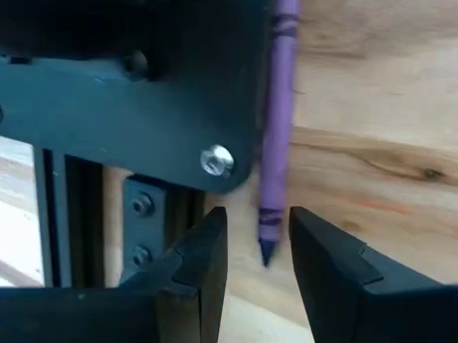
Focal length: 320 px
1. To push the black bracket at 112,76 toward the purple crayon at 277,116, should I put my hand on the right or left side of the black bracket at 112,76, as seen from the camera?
left
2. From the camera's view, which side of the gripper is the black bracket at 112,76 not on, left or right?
right
